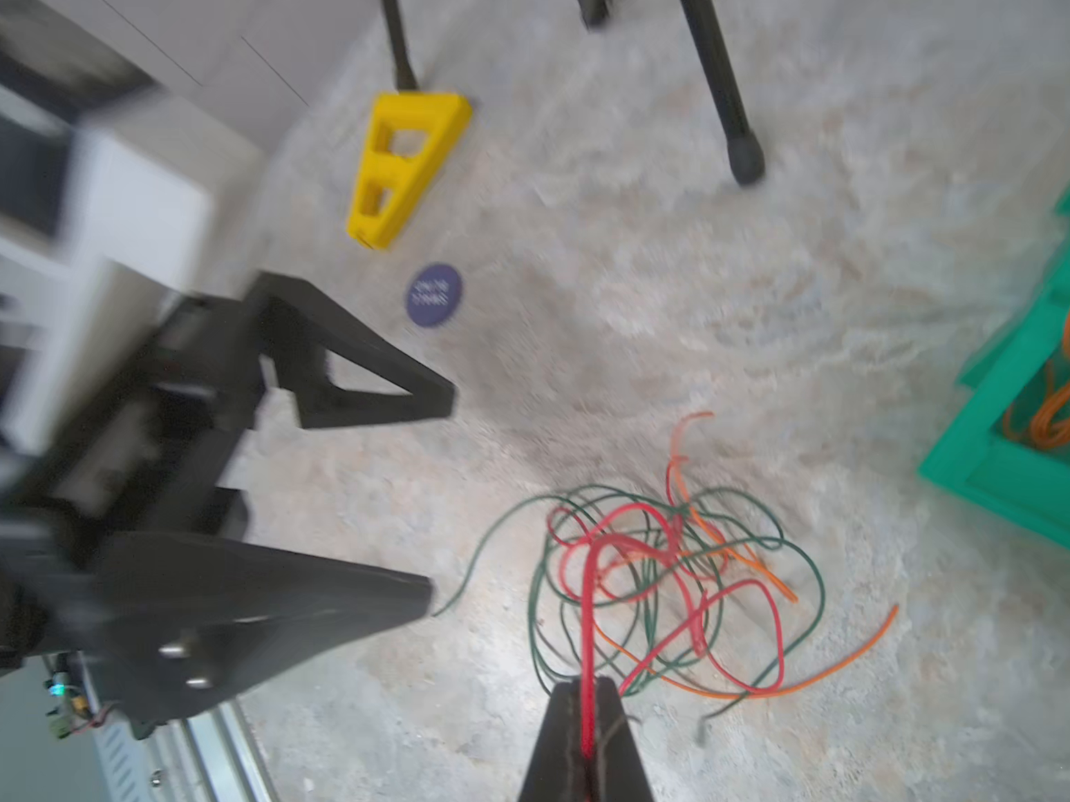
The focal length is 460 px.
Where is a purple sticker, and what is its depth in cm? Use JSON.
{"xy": [433, 292], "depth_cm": 36.4}
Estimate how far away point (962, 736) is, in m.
0.203
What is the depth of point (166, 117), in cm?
10.5
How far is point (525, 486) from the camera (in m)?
0.302
